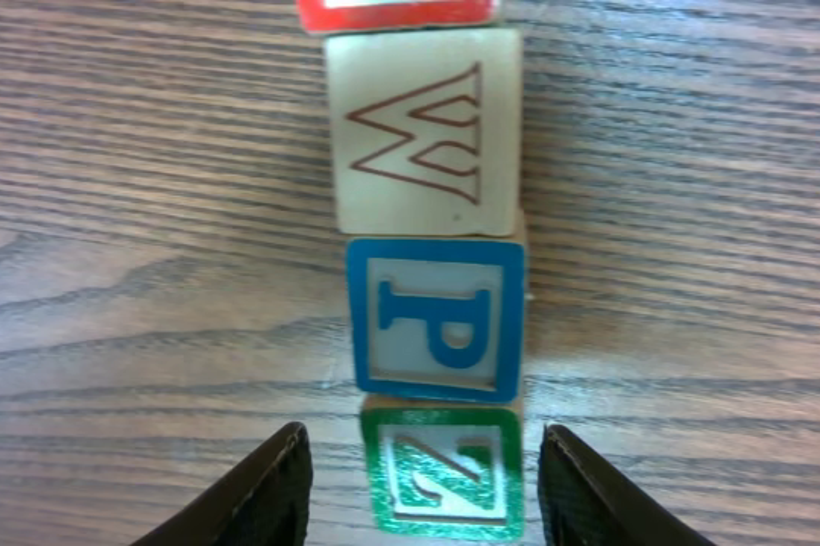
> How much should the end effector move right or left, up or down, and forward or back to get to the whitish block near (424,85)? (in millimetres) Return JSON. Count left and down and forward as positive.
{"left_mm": 0, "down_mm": -66, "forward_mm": 6}
